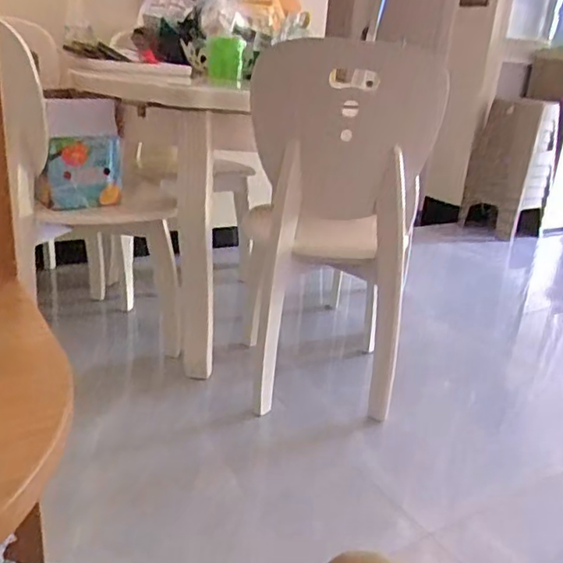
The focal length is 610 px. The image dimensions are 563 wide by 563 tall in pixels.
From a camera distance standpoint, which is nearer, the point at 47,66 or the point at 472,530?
the point at 472,530

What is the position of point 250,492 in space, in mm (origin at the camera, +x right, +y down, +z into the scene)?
(-64, 437, 1256)

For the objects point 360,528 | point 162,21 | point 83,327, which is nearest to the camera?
point 360,528

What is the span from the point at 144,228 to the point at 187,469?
0.678 meters

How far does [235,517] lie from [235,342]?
0.790 metres

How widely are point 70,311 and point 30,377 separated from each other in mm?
1760

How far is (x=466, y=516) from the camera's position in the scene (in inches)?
49.56

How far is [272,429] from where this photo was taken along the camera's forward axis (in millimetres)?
1488

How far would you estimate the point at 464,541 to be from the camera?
1.191 m

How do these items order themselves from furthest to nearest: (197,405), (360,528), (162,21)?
(162,21) → (197,405) → (360,528)

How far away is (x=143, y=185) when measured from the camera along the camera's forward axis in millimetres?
2142

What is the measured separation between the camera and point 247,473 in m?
1.311

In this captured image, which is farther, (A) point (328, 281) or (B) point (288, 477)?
(A) point (328, 281)

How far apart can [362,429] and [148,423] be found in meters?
0.518

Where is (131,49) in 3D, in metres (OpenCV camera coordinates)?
(-0.568, -0.877, 2.369)

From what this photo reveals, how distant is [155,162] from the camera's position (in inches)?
80.91

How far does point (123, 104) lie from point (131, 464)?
0.881m

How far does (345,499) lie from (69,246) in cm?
166.8

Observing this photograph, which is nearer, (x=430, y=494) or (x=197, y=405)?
(x=430, y=494)

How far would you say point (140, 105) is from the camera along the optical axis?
1569mm

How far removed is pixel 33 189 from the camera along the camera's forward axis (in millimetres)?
1531

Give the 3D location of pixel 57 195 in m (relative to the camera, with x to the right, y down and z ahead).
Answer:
(-0.565, -0.216, 1.566)

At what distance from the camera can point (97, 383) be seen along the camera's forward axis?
1.523m
